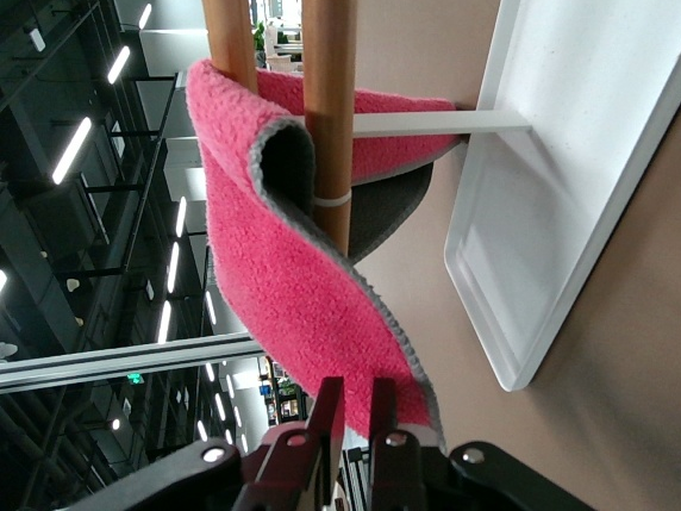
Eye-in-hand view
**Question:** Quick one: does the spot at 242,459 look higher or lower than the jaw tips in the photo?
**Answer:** lower

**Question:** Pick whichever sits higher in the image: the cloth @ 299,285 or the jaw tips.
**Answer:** the cloth @ 299,285

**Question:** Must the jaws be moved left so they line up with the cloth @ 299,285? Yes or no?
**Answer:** yes

